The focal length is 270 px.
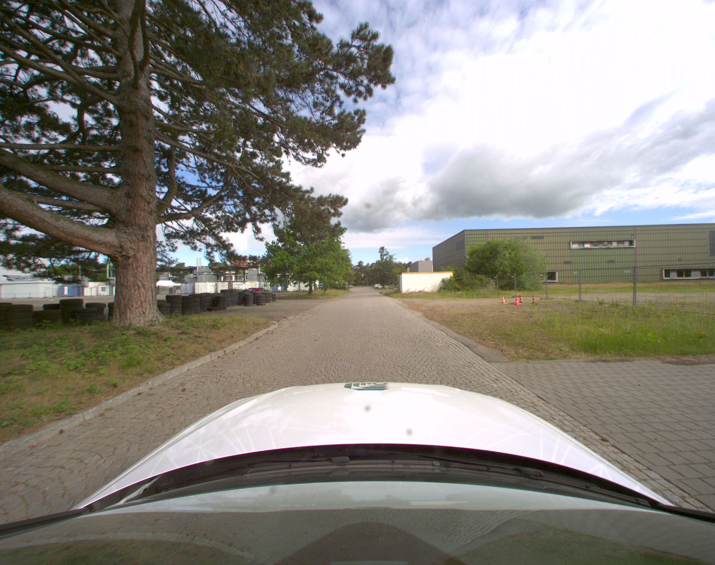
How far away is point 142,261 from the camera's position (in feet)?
24.5

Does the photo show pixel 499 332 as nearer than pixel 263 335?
Yes

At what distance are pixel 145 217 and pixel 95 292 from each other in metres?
89.3

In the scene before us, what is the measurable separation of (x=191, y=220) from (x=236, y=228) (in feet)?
12.6

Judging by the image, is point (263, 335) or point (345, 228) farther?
point (345, 228)

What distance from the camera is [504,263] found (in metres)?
30.5

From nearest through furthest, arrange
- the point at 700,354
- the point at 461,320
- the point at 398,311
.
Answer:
the point at 700,354
the point at 461,320
the point at 398,311

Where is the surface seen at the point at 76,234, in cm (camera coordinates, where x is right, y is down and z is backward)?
(-679, -108, -635)

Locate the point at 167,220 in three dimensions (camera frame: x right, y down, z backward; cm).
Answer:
(-762, -232, -1046)

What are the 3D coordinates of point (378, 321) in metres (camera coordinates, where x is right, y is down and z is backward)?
(0.63, 1.59, -10.61)

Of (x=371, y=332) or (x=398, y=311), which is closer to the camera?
(x=371, y=332)

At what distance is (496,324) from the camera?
935 centimetres

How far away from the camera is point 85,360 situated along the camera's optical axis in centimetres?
471

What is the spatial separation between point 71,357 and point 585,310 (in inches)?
677

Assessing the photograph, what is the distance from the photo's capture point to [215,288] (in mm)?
69645

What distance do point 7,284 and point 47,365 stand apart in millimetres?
101971

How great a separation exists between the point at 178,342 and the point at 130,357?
6.10 feet

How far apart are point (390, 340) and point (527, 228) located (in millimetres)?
48725

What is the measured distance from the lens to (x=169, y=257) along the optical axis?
11046mm

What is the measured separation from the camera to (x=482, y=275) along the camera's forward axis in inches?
1170

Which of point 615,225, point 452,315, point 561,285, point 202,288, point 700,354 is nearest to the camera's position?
point 700,354

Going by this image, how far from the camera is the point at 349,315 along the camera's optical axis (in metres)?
13.2

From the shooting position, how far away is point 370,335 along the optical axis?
8.03m
